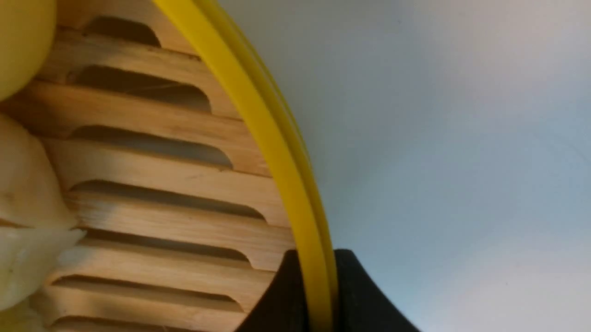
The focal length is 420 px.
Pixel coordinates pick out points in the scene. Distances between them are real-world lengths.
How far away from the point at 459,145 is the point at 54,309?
0.14 meters

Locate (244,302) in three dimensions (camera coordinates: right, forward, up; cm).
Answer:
(-1.8, 12.9, -4.0)

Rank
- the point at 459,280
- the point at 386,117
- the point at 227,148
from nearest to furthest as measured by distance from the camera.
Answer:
the point at 227,148 < the point at 386,117 < the point at 459,280

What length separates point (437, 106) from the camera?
14.1 centimetres

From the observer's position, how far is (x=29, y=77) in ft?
0.31

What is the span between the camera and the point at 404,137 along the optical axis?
0.14 m

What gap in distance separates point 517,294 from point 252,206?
11.6 cm

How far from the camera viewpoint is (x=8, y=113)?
104mm

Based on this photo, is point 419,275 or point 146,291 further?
point 419,275

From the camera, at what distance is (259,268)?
0.413ft

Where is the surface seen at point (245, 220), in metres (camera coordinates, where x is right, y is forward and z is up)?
(-0.017, 0.121, -0.014)

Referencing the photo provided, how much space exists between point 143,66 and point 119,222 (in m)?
0.04

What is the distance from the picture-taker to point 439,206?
5.96 inches

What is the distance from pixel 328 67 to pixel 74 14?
71 mm

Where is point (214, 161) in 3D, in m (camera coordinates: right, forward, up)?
(-0.025, 0.119, 0.003)

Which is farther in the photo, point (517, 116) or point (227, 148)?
point (517, 116)

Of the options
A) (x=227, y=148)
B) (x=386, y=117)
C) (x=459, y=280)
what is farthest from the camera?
(x=459, y=280)

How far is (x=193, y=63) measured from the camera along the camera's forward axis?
10.6 cm

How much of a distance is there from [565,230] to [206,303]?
0.440 ft

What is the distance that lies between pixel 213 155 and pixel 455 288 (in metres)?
0.11

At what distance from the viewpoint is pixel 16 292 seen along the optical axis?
103 millimetres

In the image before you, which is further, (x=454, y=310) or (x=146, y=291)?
(x=454, y=310)

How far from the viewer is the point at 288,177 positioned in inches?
3.03
